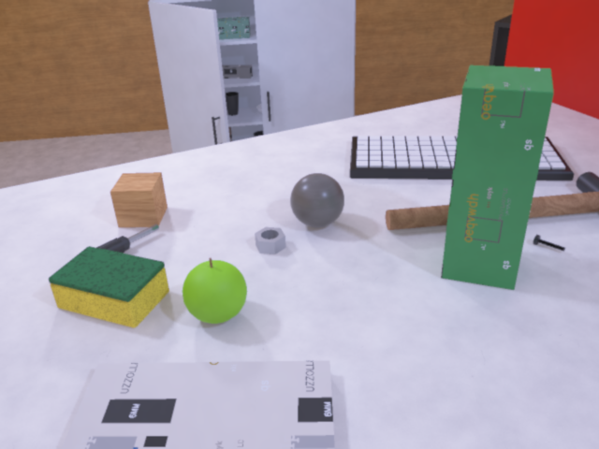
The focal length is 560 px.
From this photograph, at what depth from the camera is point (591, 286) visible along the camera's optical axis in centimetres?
57.9

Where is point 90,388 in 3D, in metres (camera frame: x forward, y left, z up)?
(0.463, 0.175, -0.137)

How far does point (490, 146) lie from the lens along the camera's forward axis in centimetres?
51.2

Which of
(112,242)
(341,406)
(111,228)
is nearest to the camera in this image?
(341,406)

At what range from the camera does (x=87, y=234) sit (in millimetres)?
703

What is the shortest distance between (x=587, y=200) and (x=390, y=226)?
9.44 inches

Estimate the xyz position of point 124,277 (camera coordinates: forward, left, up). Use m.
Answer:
(0.553, 0.174, -0.053)

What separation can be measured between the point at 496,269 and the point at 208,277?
288 mm

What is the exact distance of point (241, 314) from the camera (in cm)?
55.8

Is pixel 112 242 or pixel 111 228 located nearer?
pixel 112 242

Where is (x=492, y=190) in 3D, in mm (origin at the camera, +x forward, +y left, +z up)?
(532, -180, 32)

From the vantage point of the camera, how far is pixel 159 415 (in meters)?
0.437

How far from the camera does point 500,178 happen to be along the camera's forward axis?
20.61 inches

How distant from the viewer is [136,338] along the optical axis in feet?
1.750

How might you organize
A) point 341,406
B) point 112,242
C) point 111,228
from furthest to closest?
point 111,228 → point 112,242 → point 341,406

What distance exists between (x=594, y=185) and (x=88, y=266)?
611 millimetres

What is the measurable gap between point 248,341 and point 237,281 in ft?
0.189

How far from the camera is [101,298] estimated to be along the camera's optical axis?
0.539m

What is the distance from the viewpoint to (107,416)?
0.437 m

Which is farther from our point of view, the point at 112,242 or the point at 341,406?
the point at 112,242

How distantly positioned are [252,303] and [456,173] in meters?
0.238

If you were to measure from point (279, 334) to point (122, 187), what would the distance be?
11.83 inches
